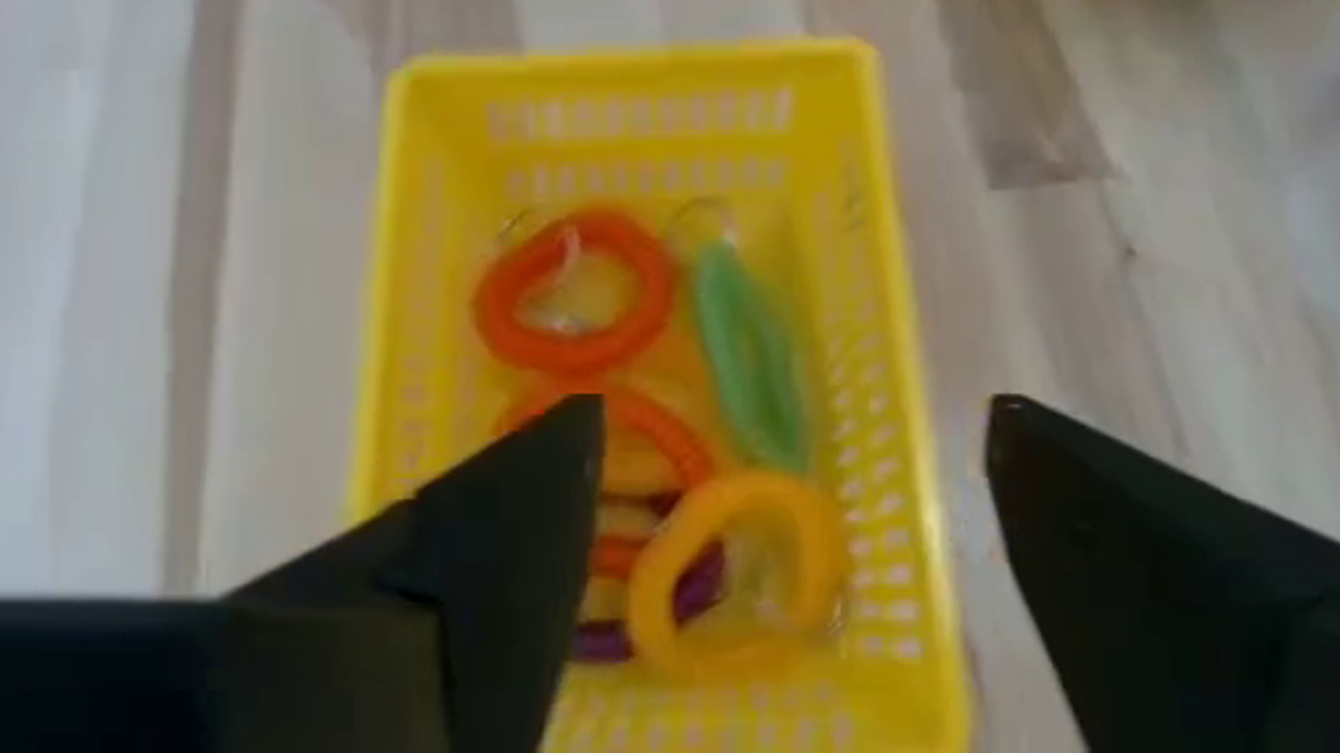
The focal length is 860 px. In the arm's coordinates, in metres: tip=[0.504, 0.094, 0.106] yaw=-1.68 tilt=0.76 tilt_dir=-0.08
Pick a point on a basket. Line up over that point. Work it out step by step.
Basket: pixel (635, 67)
Where the gripper would land: (773, 522)
Error right in the picture ~ -0.031 m
Error up in the picture ~ 0.097 m
Picture right, in the arm's axes = (cos(yaw), sin(yaw)) = (cos(-1.68), sin(-1.68)) = (-0.109, -0.994)
Picture up, in the arm's axes = (-sin(yaw), cos(yaw)) = (0.994, -0.109)
Move = error right * picture right + error up * picture up = -0.031 * (-0.109, -0.994) + 0.097 * (0.994, -0.109) = (0.100, 0.020) m
Goal = tip + move = (0.504, 0.094) + (0.100, 0.020) = (0.604, 0.114) m
Length of the move = sqrt(0.100**2 + 0.020**2) = 0.102 m
Lined up already (within 0.02 m)? 0.102 >= 0.02, so no
